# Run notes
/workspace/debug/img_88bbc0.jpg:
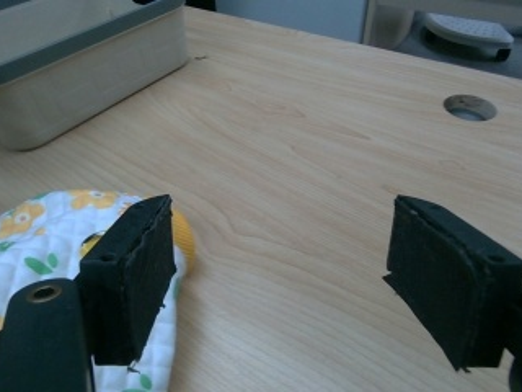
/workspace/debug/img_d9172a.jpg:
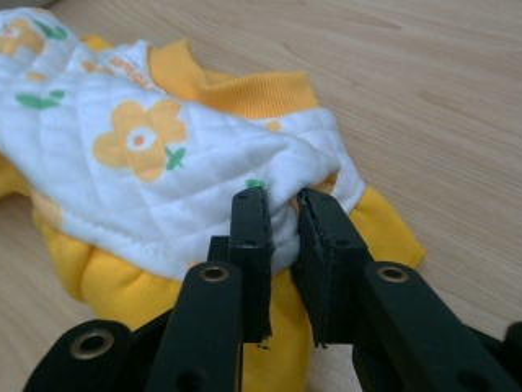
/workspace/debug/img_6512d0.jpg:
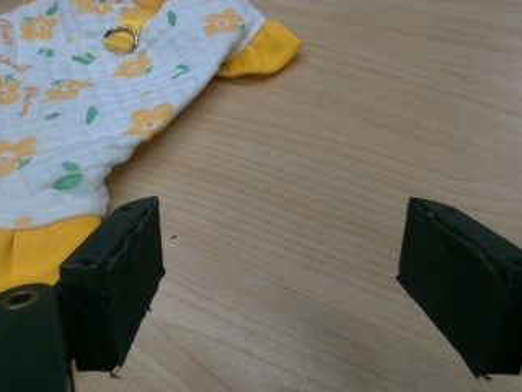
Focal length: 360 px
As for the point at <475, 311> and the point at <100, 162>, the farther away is the point at <100, 162>.
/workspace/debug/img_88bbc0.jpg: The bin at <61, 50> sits 32.1 cm from the camera.
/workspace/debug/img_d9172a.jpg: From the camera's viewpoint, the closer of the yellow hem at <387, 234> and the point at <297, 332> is the point at <297, 332>.
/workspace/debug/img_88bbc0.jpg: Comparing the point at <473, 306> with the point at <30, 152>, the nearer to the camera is the point at <473, 306>.
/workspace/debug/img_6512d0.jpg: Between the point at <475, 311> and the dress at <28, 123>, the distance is 22.0 cm.
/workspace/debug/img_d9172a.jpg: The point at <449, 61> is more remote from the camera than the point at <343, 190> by 7.3 cm.
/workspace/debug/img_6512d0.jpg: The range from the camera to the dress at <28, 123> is 19.2 cm.
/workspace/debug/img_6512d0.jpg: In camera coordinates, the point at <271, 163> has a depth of 18.8 cm.
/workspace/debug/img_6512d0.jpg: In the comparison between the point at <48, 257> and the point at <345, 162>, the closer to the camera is the point at <48, 257>.
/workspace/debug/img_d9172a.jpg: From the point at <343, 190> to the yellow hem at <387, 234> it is 2.2 cm.
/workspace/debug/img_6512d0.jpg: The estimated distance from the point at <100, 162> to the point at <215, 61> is 9.5 cm.
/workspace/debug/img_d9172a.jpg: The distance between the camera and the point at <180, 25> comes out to 25.8 cm.
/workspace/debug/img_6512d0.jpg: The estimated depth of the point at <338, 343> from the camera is 13.0 cm.
